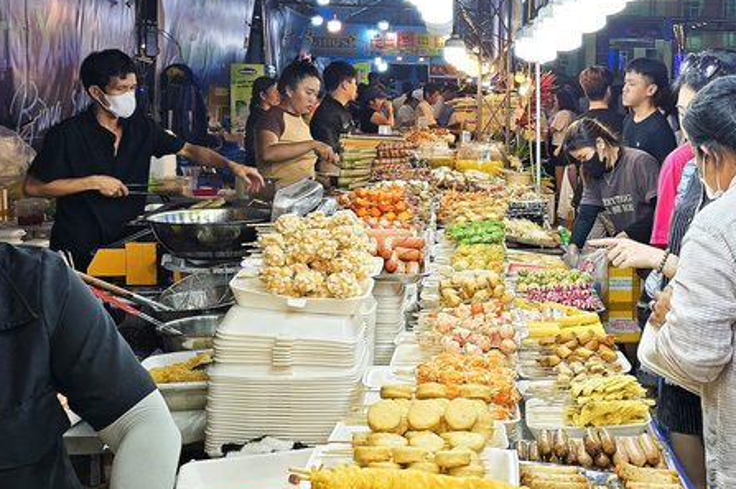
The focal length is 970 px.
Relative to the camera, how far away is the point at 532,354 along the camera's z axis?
442 centimetres

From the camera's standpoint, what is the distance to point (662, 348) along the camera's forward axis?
11.2 ft

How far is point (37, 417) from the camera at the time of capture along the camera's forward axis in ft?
7.12

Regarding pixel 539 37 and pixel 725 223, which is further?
pixel 539 37

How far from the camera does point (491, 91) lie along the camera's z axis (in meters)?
16.5

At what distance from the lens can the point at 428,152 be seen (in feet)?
37.5

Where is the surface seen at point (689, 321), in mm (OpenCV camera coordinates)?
(1047, 250, 3262)

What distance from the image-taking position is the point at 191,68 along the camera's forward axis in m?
18.8

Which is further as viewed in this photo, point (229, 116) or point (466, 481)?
point (229, 116)

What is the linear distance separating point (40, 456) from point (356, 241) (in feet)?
6.81

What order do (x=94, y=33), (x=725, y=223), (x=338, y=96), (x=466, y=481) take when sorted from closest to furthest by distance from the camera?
(x=466, y=481)
(x=725, y=223)
(x=338, y=96)
(x=94, y=33)

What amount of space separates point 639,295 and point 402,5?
3894 centimetres

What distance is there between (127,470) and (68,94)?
10.9m

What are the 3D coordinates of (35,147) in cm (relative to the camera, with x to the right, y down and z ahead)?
(-389, -113, 1114)

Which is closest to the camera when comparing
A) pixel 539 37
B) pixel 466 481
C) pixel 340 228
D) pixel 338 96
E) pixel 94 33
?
pixel 466 481

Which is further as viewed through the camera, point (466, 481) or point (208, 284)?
point (208, 284)

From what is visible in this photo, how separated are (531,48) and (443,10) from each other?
2.25m

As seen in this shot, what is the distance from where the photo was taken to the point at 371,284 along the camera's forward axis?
12.6 feet

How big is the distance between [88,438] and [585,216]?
224 inches

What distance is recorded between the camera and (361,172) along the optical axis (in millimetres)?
9221

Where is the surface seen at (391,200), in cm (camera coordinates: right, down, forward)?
(15, -29, 642)

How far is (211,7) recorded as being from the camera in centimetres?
2046

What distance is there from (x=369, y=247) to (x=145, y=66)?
506 inches
